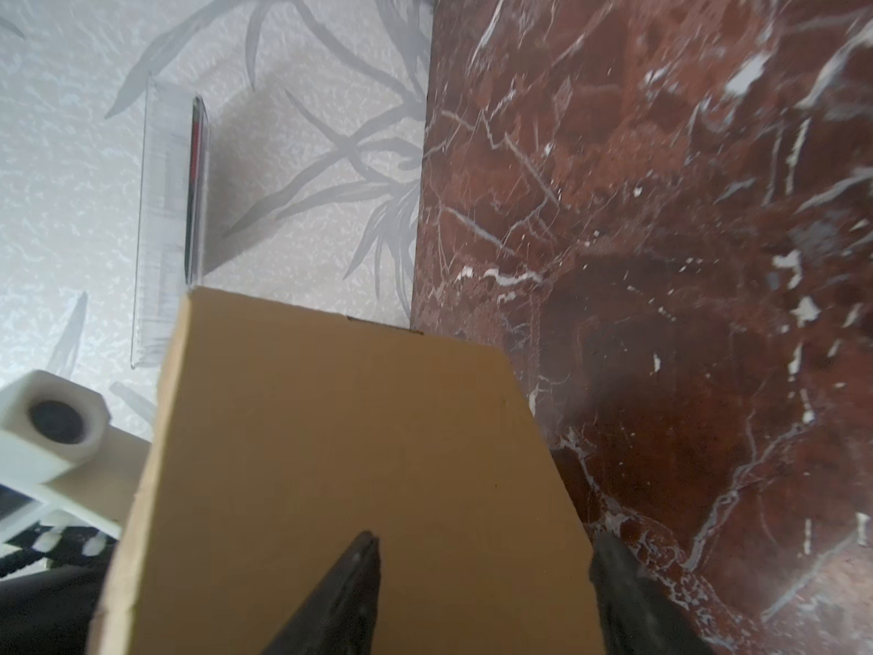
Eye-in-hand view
Q: How far away from the fingertips is the cardboard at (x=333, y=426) (inches)? Just the number.
A: 3.0
